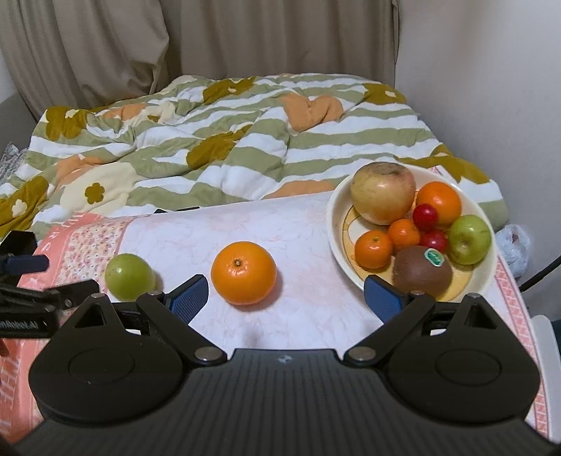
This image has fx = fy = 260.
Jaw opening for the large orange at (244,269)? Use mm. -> 56
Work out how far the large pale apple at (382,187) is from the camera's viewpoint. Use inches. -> 9.5
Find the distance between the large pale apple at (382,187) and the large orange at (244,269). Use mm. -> 150
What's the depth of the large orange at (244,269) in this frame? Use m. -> 0.212
